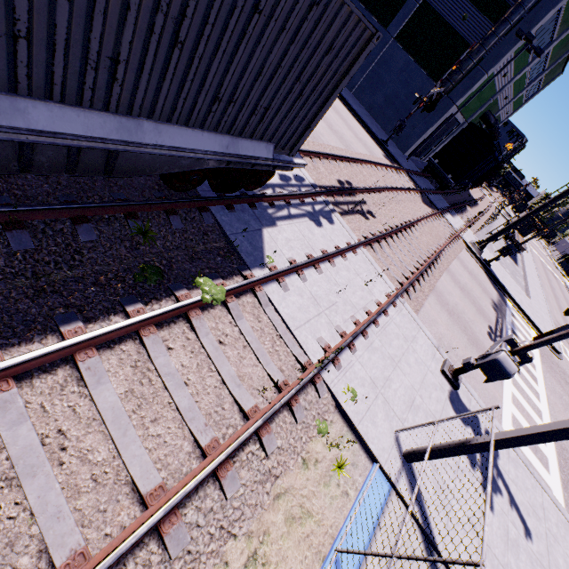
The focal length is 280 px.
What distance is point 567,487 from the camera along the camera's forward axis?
9797 mm

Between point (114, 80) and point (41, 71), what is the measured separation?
2.16 ft

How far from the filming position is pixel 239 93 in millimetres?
4344

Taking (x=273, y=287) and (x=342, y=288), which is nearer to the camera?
(x=273, y=287)

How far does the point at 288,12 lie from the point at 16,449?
5.87 meters

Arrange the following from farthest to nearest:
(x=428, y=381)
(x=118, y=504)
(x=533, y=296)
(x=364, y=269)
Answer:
(x=533, y=296) > (x=364, y=269) > (x=428, y=381) > (x=118, y=504)

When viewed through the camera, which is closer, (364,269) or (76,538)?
(76,538)

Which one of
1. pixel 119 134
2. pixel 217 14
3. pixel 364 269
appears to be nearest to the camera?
pixel 217 14

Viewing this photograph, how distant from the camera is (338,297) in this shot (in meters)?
7.35

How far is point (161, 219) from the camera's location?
5.35m

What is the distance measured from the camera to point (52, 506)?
2670 millimetres

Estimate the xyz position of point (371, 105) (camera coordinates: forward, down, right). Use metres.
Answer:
(26.59, -16.75, 8.10)

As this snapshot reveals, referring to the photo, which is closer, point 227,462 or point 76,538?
point 76,538

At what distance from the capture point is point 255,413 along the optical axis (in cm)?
425

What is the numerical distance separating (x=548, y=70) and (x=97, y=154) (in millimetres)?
45444

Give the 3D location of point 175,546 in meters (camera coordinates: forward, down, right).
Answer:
(3.02, 2.78, -1.15)

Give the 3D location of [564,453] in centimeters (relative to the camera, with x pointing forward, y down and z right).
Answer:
(1126, 670, 1110)

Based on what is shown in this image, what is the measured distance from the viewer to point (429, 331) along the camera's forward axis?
1005cm

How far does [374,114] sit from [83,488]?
31.6m

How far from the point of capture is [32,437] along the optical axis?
2.83 meters

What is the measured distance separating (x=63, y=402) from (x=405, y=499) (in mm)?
5668

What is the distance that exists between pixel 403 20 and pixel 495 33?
25.0 ft

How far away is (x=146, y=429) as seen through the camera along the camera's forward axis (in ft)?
11.4
